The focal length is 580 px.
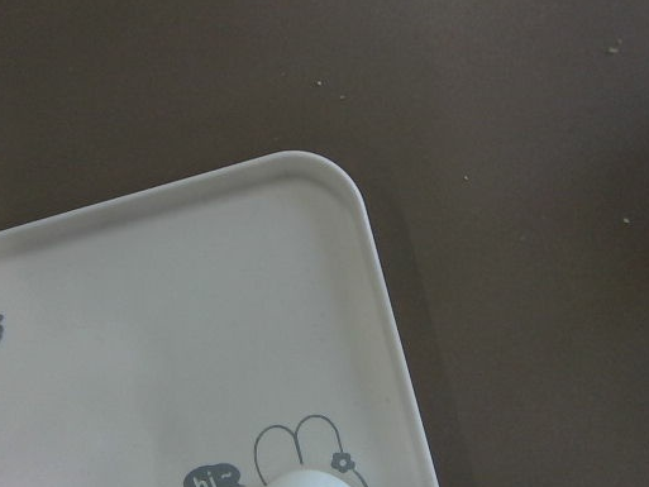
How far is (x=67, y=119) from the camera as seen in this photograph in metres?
0.294

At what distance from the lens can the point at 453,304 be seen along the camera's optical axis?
0.271 m

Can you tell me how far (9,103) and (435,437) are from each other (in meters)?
0.269

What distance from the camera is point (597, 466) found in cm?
26.2

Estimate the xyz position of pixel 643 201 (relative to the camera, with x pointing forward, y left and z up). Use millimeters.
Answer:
(265, -142, 19)

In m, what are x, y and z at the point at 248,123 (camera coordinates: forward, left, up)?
(0.285, 0.037, 0.059)

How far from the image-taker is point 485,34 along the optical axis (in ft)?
0.901

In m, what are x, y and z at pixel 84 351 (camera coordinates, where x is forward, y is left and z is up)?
(0.287, 0.119, -0.053)

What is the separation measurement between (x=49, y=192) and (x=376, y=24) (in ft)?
0.597

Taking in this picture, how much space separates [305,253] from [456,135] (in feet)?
0.293

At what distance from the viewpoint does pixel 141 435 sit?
0.282 meters

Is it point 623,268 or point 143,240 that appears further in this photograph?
point 143,240

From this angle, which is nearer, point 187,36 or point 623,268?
point 623,268

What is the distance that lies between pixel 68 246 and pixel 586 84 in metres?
0.258

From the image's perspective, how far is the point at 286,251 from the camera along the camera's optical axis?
10.97 inches

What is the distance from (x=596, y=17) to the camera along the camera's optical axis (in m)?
0.270

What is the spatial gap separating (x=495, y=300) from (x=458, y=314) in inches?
0.70

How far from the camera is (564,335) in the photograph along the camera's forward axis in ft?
0.871

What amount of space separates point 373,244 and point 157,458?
0.482 ft

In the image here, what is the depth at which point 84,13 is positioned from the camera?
295 mm
